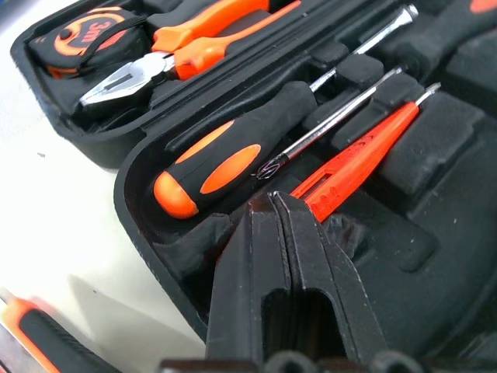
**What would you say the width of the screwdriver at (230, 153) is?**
0.02 m.

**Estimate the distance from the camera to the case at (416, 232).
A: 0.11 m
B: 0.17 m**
A

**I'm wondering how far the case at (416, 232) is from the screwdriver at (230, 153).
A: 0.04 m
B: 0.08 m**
B

